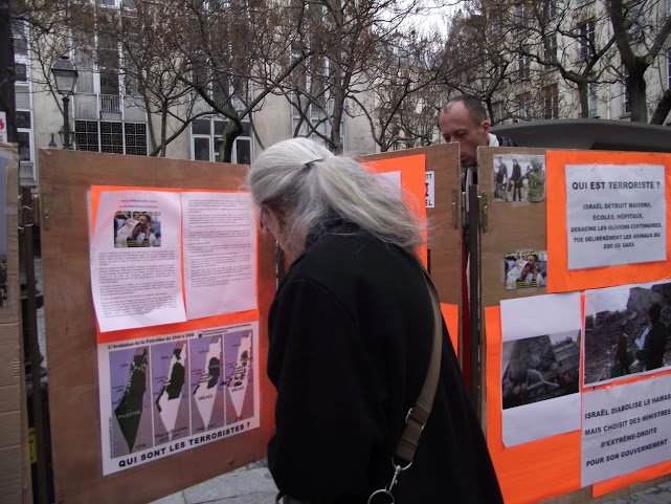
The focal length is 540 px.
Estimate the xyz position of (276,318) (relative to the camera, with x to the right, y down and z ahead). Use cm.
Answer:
(-13, 14, 117)

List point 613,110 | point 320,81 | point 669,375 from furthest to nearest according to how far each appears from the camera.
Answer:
1. point 613,110
2. point 320,81
3. point 669,375

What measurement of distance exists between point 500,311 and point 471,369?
0.28 m

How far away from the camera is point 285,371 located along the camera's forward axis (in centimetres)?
113

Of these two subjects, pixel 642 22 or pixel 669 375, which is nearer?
pixel 669 375

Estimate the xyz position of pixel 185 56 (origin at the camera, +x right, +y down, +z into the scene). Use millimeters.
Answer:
(-3014, -3942, 10781)

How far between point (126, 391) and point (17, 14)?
10.2 meters

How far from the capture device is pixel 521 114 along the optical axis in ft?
62.7

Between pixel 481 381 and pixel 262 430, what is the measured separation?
1.09 meters

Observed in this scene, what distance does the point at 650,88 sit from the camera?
2202 centimetres

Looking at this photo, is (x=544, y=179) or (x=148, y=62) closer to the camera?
(x=544, y=179)

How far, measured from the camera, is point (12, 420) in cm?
187

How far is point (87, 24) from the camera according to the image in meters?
11.9

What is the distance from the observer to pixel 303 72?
1137 cm

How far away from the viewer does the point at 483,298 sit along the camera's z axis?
2205 mm

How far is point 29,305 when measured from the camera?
6.33ft

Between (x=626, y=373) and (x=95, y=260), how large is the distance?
239 cm

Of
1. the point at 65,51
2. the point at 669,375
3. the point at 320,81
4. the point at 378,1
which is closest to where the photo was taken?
the point at 669,375

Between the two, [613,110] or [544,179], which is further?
[613,110]

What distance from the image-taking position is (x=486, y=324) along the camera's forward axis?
2.22m

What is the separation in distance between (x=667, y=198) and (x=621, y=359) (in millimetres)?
816

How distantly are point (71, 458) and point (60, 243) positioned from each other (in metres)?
0.81

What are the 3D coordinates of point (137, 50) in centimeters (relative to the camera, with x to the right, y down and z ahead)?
(-473, -480, 1279)
